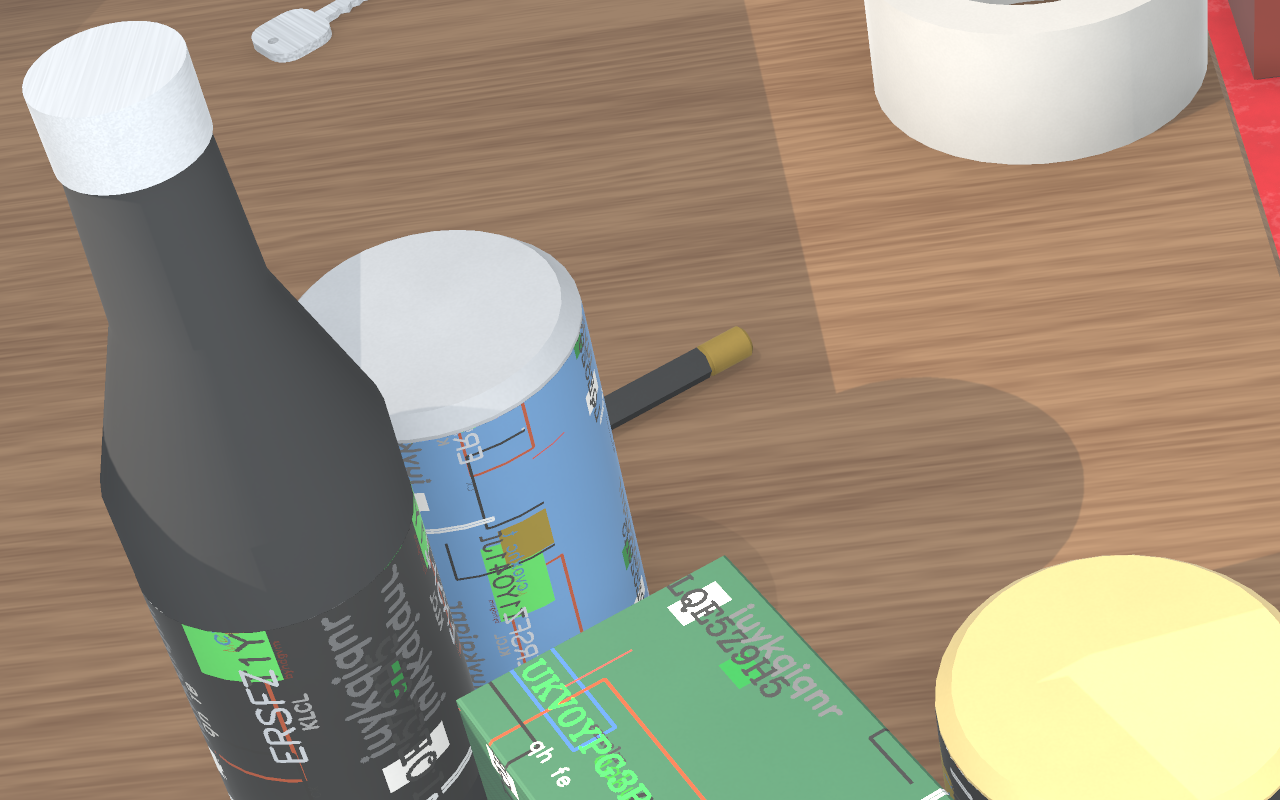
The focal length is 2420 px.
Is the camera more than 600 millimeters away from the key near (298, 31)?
yes

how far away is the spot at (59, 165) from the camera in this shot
431 millimeters

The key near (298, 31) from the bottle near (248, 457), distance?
431 millimeters

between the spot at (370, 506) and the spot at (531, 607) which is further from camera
the spot at (531, 607)

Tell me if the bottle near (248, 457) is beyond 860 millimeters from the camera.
no

